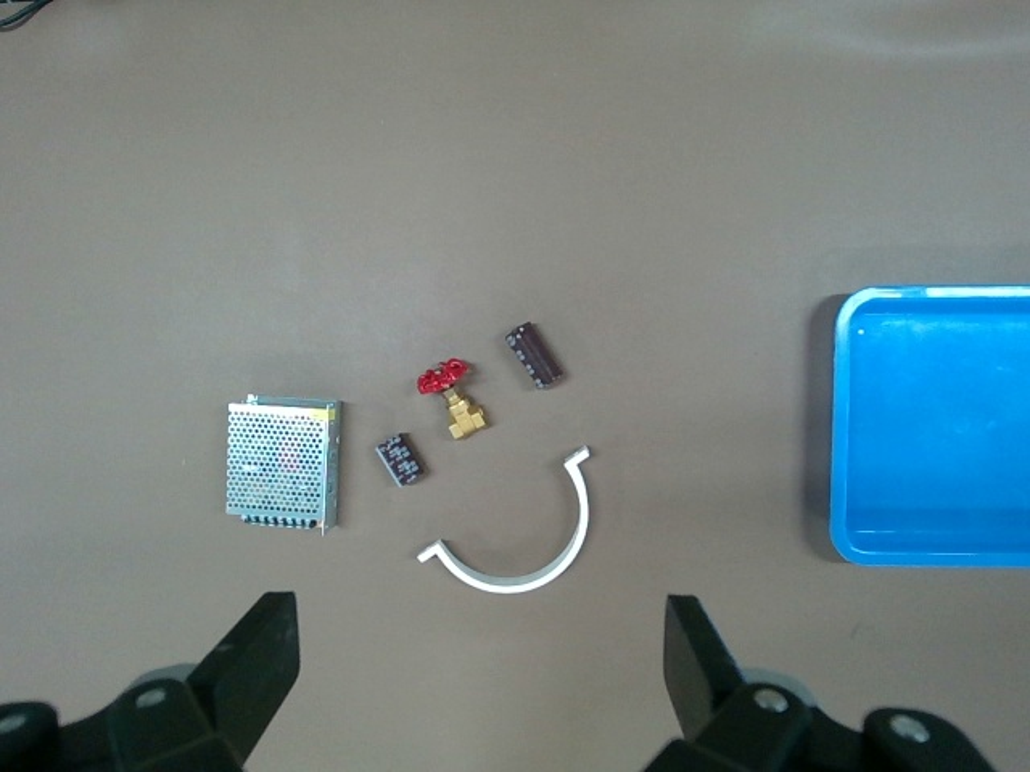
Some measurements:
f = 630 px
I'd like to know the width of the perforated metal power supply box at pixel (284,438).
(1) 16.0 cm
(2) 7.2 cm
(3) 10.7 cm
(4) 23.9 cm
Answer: 3
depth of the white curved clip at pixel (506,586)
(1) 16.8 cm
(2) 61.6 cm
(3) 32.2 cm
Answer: 2
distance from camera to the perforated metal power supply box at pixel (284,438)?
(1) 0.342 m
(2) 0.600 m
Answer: 2
